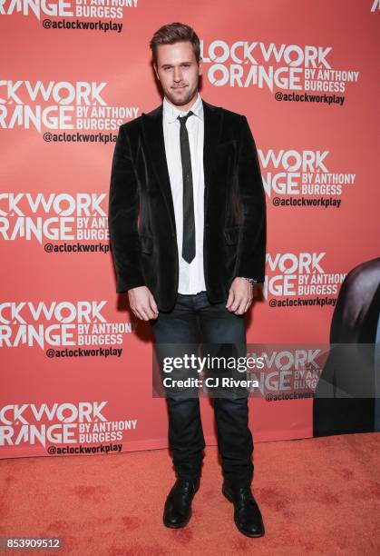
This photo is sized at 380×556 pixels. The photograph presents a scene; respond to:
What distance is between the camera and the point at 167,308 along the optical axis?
2109 millimetres

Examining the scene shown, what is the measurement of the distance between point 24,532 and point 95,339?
1050 millimetres

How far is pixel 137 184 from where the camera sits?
2172mm

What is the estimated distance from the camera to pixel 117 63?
2633 mm

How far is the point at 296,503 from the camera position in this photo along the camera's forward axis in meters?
2.35

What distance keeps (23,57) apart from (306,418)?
268 centimetres

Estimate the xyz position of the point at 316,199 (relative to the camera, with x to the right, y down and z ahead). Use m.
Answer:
(0.76, -0.47, 2.92)

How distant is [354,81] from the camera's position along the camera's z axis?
2855 millimetres

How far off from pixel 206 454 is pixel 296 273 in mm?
1206

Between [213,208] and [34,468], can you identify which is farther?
[34,468]

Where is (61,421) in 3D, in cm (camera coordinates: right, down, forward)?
(-76, 85, 288)

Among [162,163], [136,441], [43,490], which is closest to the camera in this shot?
[162,163]

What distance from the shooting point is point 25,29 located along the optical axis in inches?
101

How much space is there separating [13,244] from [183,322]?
3.83 feet

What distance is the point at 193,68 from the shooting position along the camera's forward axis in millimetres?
2045

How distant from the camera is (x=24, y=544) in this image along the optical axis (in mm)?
2057

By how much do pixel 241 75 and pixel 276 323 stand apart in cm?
145

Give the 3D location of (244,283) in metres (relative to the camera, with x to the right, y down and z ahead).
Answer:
(0.24, 0.03, 2.10)

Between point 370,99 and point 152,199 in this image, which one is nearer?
point 152,199

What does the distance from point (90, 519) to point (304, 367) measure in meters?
1.54

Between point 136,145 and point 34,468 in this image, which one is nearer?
point 136,145

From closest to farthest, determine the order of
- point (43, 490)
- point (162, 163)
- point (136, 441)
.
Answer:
point (162, 163) < point (43, 490) < point (136, 441)

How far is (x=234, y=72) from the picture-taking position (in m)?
2.71
